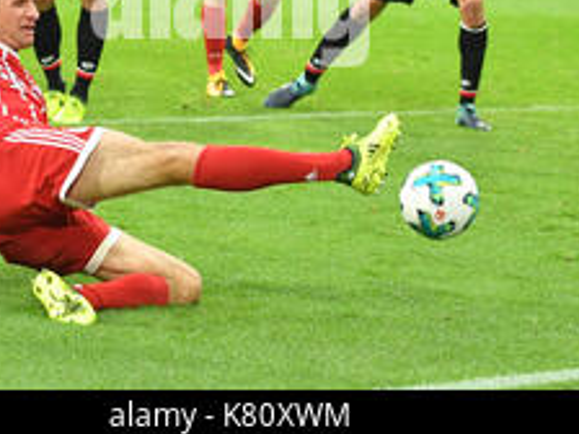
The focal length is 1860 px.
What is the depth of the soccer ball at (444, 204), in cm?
694.1
